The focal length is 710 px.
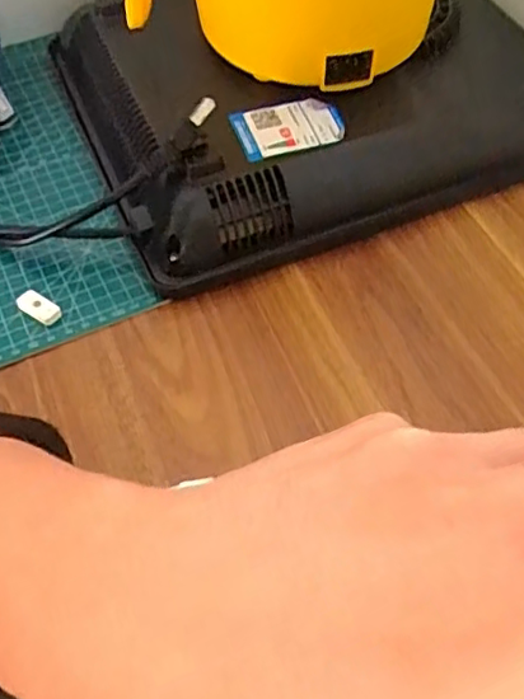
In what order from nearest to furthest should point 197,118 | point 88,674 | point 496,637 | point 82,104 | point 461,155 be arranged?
point 496,637
point 88,674
point 197,118
point 461,155
point 82,104

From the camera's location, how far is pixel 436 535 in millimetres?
133

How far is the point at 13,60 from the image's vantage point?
578 mm

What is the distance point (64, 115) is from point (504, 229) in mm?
325

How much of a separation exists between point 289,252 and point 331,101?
0.334 ft

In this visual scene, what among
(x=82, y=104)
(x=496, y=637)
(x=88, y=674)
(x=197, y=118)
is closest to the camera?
(x=496, y=637)

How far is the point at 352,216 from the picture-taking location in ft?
1.470

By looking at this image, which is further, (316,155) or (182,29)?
(182,29)

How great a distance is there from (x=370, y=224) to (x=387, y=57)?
10.5 cm

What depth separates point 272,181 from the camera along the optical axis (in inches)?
16.69

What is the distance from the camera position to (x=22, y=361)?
0.407 m

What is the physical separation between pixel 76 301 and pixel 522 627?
0.357m

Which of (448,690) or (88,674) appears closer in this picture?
(448,690)

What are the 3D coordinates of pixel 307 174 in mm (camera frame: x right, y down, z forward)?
(27, -106, 429)

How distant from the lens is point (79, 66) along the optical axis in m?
0.543

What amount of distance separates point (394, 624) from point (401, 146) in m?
0.371

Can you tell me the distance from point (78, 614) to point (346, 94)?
0.377 m

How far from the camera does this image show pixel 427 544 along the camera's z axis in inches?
5.23

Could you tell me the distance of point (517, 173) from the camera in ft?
1.603

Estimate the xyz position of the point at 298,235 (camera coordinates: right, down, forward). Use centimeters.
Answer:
(2.3, -7.1, 44.1)

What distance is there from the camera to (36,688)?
6.52 inches

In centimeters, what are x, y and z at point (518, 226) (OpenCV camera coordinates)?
(16.8, -8.1, 45.8)

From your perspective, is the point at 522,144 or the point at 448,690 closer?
the point at 448,690
